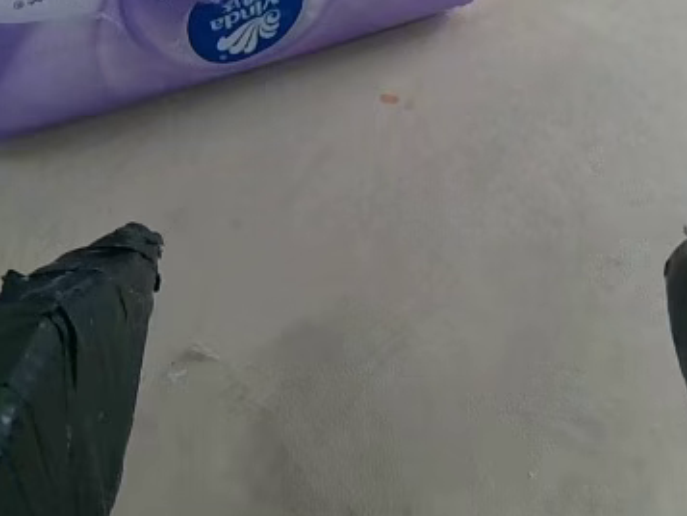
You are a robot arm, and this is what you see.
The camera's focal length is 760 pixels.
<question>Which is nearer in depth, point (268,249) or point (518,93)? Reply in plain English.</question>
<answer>In this photo, of point (268,249) and point (518,93), the one closer to the camera is point (268,249).</answer>
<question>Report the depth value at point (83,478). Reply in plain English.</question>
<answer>The camera is separated from point (83,478) by 7.4 centimetres.</answer>
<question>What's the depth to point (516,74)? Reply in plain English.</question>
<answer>The distance between the camera and point (516,74) comes out to 18.2 centimetres.</answer>
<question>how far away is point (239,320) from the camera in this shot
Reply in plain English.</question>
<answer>The camera depth at point (239,320) is 14.6 centimetres.</answer>
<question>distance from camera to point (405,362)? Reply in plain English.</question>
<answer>In this image, the depth of point (405,362) is roughly 14.2 centimetres.</answer>
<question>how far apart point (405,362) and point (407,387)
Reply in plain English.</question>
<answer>The 3D distance between point (405,362) and point (407,387) comes to 0.5 centimetres.</answer>
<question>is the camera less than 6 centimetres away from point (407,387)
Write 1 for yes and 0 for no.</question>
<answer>0</answer>
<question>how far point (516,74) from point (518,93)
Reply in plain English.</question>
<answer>distance from point (516,74) to point (518,93) is roughly 0.6 centimetres</answer>
